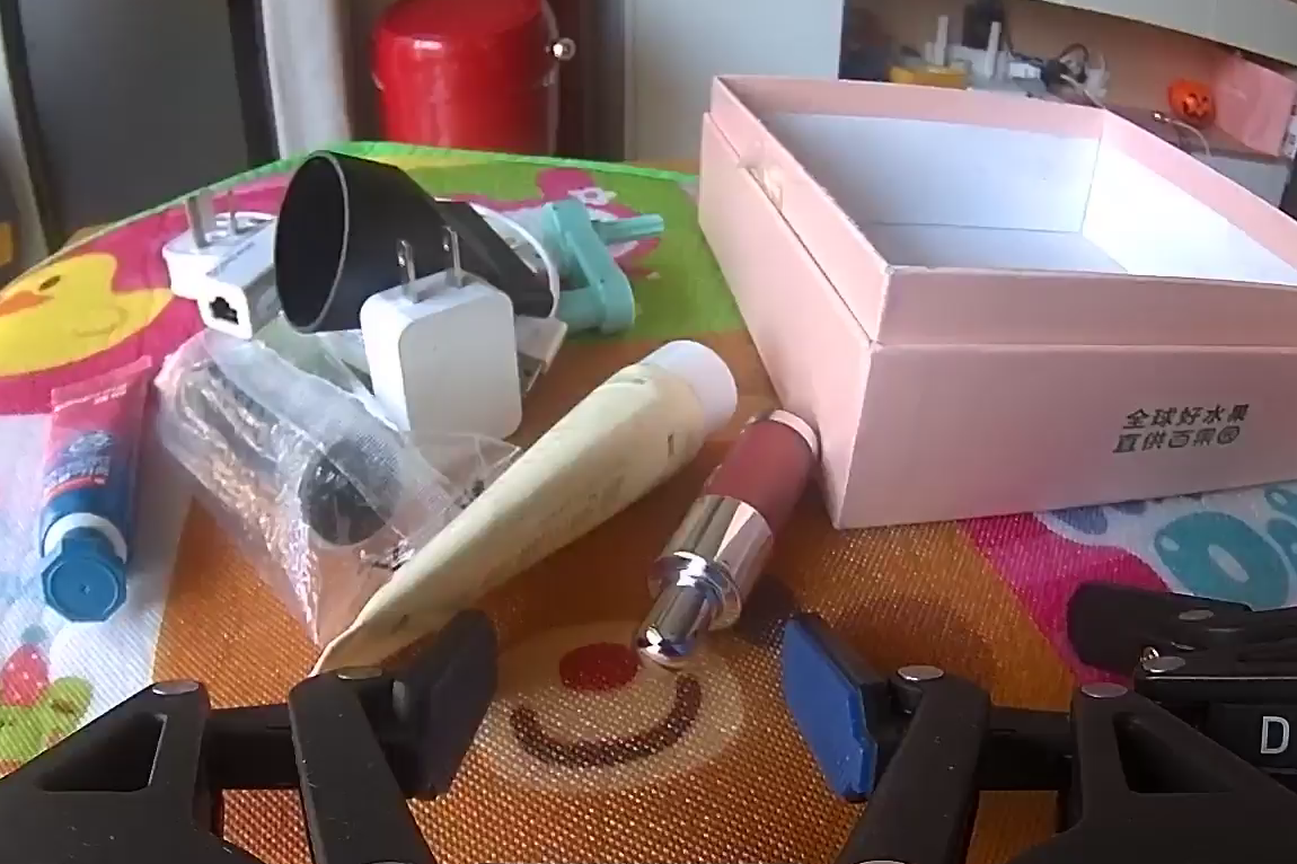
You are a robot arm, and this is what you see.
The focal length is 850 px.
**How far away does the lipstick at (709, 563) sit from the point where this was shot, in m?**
The camera is 0.167 metres from the lipstick at (709, 563).

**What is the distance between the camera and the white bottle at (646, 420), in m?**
0.194 metres from the camera.

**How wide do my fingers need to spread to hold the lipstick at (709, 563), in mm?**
It measures about 19 millimetres.

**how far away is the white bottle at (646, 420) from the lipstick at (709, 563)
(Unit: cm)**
It's about 4.1 centimetres.

